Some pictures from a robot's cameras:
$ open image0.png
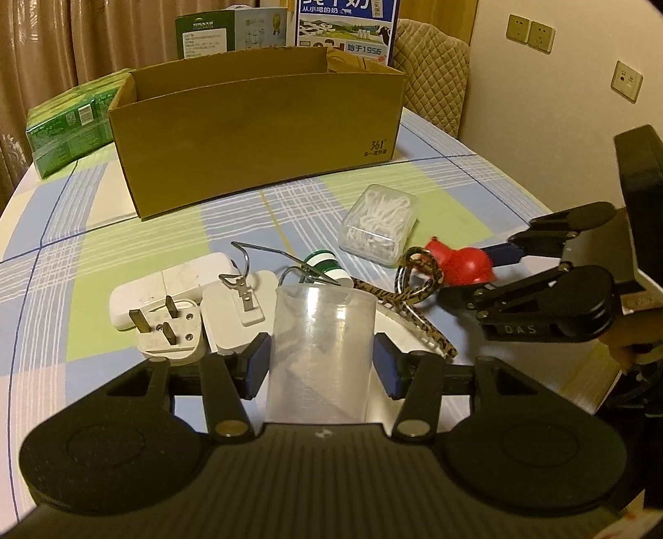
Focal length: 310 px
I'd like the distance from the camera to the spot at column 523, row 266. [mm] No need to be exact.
292
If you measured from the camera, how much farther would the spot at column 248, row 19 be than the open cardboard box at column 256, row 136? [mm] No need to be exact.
113
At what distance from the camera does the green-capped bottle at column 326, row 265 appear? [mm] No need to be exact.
232
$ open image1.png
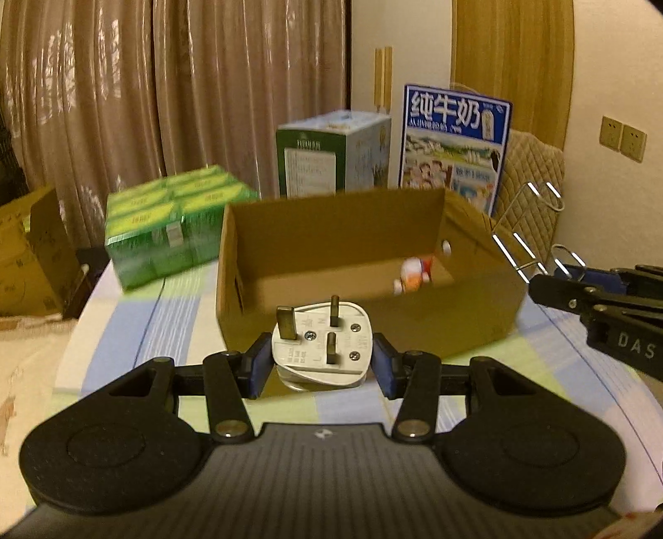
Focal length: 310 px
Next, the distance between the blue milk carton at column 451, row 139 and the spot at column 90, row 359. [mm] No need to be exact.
736
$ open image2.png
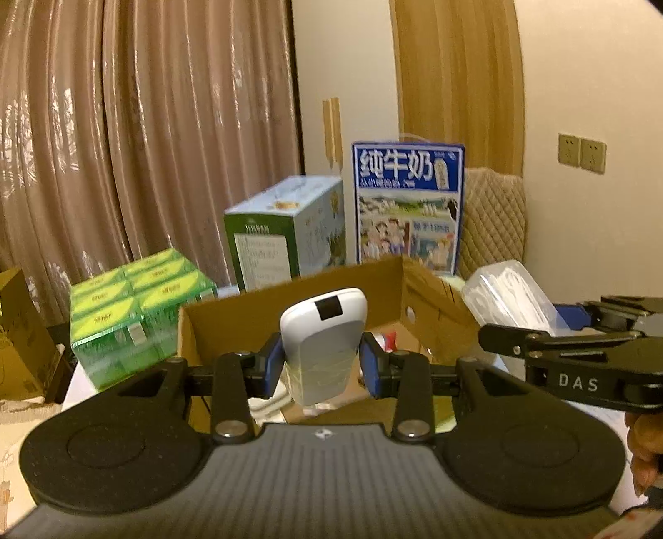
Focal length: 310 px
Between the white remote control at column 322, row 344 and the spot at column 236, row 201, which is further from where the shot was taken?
spot at column 236, row 201
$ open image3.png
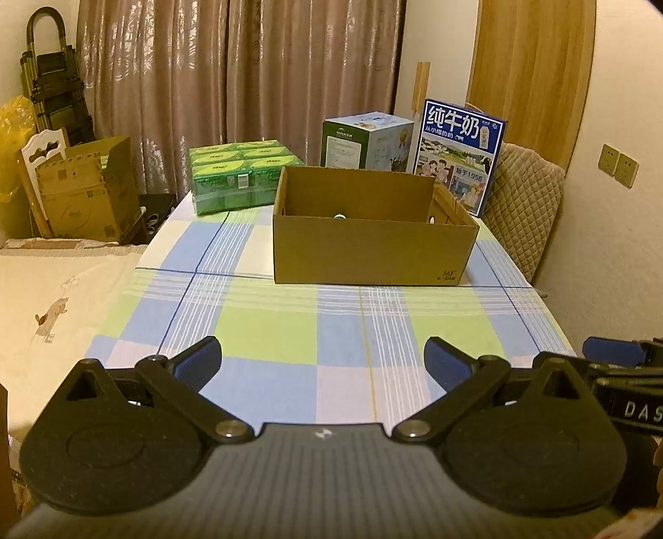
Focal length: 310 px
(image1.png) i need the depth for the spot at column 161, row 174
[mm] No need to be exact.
1271
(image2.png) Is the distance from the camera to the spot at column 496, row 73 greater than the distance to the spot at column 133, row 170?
no
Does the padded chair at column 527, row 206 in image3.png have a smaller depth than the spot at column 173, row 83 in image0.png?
no
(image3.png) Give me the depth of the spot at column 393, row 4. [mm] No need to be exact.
1122
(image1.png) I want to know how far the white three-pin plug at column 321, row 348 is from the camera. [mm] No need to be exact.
143
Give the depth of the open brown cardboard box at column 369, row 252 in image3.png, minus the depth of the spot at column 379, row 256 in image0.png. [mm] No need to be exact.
215
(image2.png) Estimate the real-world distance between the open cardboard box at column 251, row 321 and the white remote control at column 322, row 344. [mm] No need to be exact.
303
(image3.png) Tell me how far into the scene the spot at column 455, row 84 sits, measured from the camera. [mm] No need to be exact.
796
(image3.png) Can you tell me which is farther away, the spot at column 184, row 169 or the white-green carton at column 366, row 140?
spot at column 184, row 169
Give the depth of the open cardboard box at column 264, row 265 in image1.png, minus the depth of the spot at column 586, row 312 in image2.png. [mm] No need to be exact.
288
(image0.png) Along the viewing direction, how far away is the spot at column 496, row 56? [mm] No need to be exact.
727
